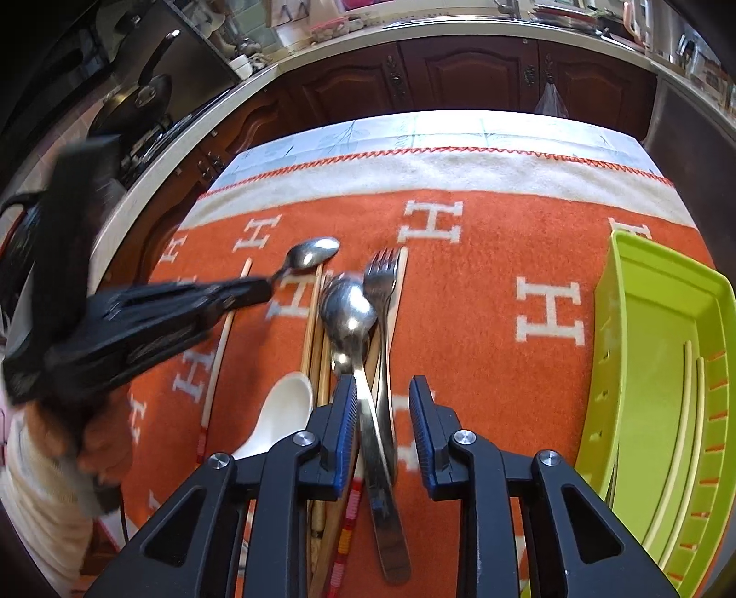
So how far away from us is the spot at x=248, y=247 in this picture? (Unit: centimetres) Around 25.4 cm.
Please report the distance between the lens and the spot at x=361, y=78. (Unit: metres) Around 0.581 m.
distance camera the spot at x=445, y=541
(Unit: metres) Around 0.109 m.
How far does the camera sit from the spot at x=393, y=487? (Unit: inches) Around 5.1 in.
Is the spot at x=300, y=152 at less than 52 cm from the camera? Yes.
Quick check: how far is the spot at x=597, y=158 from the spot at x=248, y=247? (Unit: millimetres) Around 386 mm.
